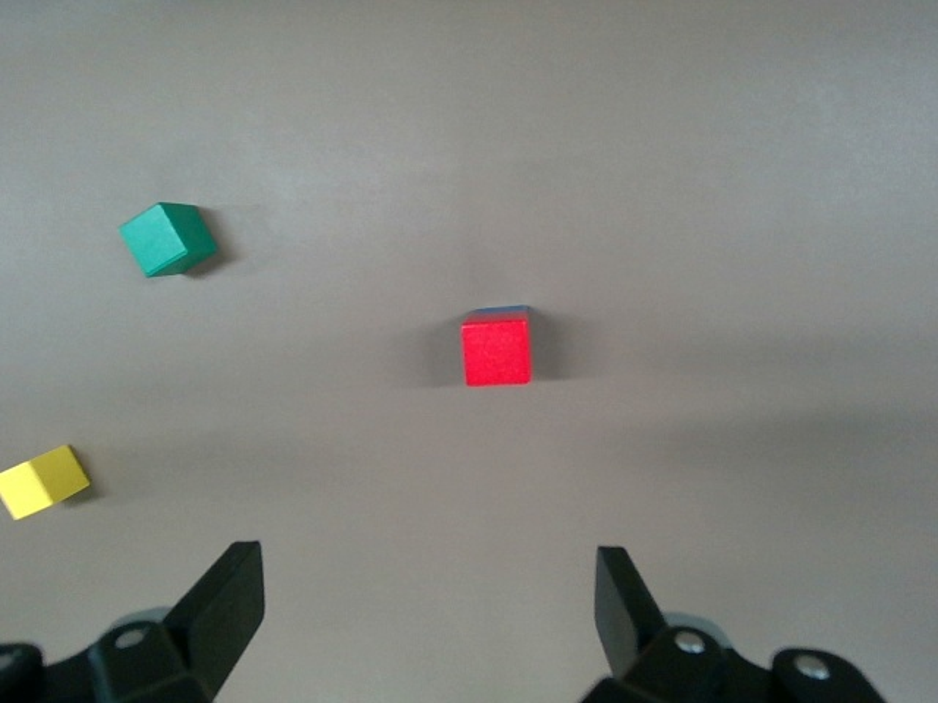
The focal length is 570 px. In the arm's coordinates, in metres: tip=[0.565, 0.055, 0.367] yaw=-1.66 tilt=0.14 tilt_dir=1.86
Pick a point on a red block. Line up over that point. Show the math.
Red block: at (496, 336)
Going straight down, the gripper lands at: (501, 373)
Error right in the picture ≈ -0.003 m
Error up in the picture ≈ 0.028 m
Picture right, in the arm's axes = (cos(yaw), sin(yaw)) = (cos(-1.66), sin(-1.66)) = (-0.089, -0.996)
Picture up, in the arm's axes = (-sin(yaw), cos(yaw)) = (0.996, -0.089)
Move = error right × picture right + error up × picture up = -0.003 × (-0.089, -0.996) + 0.028 × (0.996, -0.089) = (0.028, 0.000) m
Goal = tip + move = (0.565, 0.055) + (0.028, 0.000) = (0.593, 0.055) m
Distance to move = √(0.028² + 0.000²) = 0.028 m
Lined up before the move (within 0.02 m)? 0.028 ≥ 0.02, so no
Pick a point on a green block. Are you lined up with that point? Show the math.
Green block: at (167, 237)
Going straight down, the gripper lands at: (501, 373)
Error right in the picture ≈ -0.287 m
Error up in the picture ≈ 0.106 m
Picture right, in the arm's axes = (cos(yaw), sin(yaw)) = (cos(-1.66), sin(-1.66)) = (-0.089, -0.996)
Picture up, in the arm's axes = (-sin(yaw), cos(yaw)) = (0.996, -0.089)
Move = error right × picture right + error up × picture up = -0.287 × (-0.089, -0.996) + 0.106 × (0.996, -0.089) = (0.131, 0.276) m
Goal = tip + move = (0.565, 0.055) + (0.131, 0.276) = (0.696, 0.331) m
Distance to move = √(0.131² + 0.276²) = 0.306 m
Lined up (within 0.02 m)? 0.306 ≥ 0.02, so no
